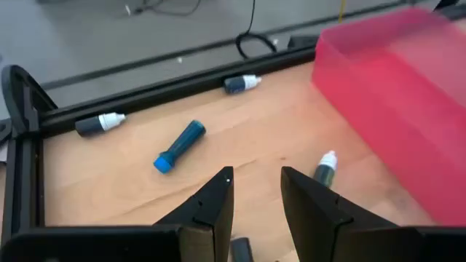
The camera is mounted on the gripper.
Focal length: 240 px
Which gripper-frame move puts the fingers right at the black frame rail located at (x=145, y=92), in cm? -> 11.9 cm to the left, then 0.5 cm up, then 18.9 cm forward.
